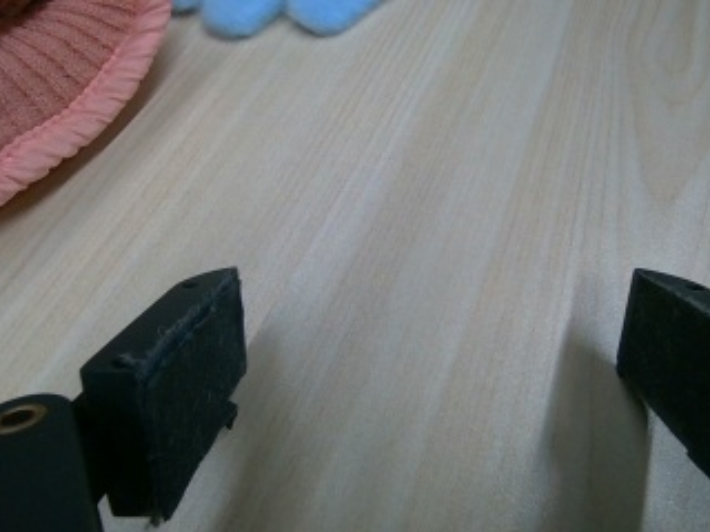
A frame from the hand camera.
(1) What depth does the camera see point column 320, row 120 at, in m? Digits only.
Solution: 0.137
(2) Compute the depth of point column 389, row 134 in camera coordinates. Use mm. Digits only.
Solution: 134
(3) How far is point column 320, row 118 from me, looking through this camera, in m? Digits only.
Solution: 0.138
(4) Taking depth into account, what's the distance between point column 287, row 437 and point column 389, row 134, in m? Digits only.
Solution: 0.083
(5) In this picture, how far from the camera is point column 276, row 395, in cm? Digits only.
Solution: 10.2
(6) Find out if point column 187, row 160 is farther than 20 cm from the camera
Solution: No
